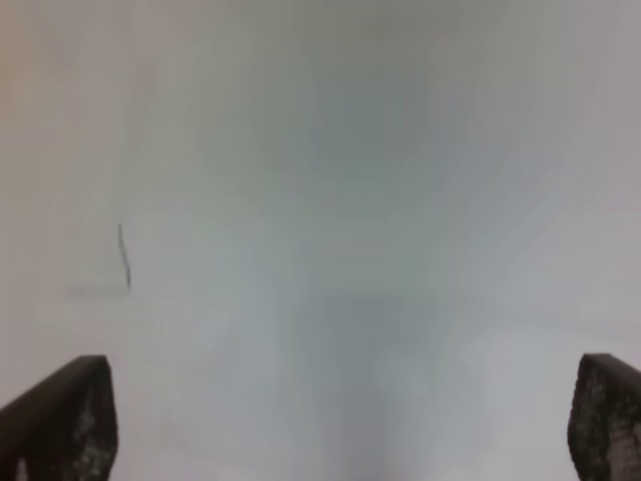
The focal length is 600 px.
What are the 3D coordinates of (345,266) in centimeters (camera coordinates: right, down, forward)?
(1.4, 1.1, 31.4)

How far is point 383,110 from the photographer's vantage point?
294 millimetres

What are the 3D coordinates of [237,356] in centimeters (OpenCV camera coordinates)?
(-4.4, 6.1, 33.1)

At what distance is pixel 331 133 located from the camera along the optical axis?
0.299 meters

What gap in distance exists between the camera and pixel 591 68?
0.283m

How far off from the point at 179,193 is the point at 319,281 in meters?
0.086

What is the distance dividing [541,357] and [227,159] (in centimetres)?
19.2

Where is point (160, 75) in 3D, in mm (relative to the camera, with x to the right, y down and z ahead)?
(-78, -83, 299)

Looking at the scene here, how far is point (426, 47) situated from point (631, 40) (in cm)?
9.3

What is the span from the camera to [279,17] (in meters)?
0.288

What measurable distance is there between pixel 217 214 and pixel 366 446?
152mm

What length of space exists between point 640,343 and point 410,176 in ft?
0.478

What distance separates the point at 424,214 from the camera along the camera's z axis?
0.305 m

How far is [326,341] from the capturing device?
0.325m

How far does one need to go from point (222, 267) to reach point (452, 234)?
0.120 meters

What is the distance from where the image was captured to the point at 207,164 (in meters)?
0.308

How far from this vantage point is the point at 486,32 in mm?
283

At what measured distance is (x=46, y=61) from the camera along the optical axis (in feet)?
0.990
